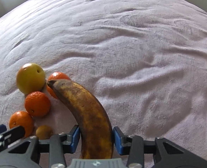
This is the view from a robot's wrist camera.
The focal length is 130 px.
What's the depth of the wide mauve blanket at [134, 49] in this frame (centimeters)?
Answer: 26.9 cm
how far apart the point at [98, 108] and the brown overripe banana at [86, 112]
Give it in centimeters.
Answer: 1.3 cm
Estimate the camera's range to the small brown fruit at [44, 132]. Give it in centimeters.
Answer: 17.9 cm
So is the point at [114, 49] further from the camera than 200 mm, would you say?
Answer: yes
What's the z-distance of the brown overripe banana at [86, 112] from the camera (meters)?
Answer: 0.126 m
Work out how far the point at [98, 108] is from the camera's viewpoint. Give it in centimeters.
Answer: 13.1 cm
